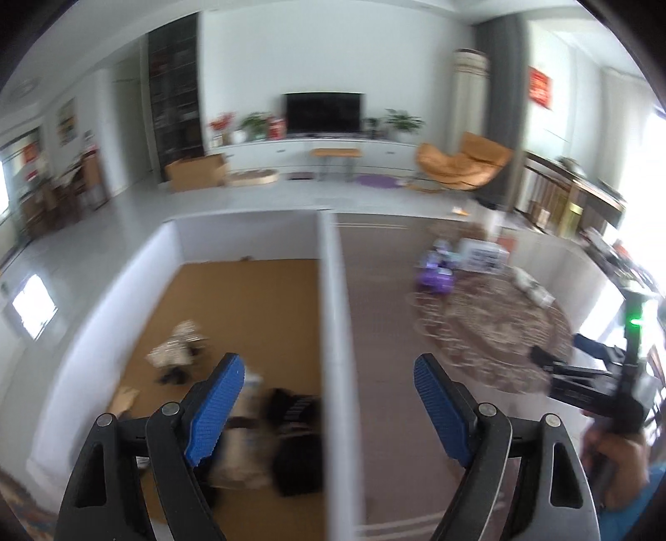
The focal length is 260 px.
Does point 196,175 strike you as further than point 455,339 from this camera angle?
Yes

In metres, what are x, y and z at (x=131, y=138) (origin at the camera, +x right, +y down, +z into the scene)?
(-3.228, -2.505, 2.778)

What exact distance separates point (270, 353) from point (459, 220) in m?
0.63

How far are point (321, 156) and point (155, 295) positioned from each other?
2.42 m

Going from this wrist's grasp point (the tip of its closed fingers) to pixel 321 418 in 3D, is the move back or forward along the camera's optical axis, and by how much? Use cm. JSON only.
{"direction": "forward", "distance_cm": 12.1}

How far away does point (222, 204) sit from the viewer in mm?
2180

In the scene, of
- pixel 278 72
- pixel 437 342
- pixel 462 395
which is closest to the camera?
pixel 462 395

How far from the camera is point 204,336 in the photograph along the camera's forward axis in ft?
1.12

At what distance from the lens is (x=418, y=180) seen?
7.786 ft

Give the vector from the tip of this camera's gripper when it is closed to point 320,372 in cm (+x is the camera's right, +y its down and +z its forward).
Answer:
(-0.6, 6.7, 17.4)

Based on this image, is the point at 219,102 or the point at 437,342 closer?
the point at 437,342

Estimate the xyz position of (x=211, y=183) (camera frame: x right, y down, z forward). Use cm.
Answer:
(-127.8, -117.7, 249.3)

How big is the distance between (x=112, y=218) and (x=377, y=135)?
3408mm

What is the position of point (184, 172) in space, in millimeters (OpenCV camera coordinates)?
(-1610, -1332, 2382)

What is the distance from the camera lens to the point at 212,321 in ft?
1.20

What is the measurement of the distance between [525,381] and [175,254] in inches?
25.99

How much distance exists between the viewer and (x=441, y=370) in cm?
9.7

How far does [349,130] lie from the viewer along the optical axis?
8.396 feet

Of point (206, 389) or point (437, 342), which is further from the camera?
point (437, 342)

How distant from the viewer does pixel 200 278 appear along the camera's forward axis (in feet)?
1.47

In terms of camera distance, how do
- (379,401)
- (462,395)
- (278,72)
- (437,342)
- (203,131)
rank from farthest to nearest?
(203,131) → (278,72) → (437,342) → (379,401) → (462,395)

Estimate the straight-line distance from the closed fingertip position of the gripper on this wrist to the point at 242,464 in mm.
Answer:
165

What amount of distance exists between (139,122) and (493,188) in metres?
5.28

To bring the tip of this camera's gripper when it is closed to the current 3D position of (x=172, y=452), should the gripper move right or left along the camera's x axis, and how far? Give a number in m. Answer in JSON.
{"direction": "left", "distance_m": 0.043}

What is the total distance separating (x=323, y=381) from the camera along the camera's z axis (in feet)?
0.96

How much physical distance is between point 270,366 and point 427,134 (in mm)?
3214

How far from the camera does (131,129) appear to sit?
269.0cm
